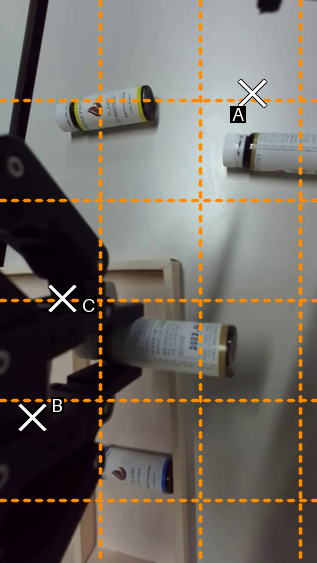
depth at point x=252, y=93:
23 cm.
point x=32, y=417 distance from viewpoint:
9 cm.
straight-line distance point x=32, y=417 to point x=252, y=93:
24 cm.
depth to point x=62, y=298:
12 cm.
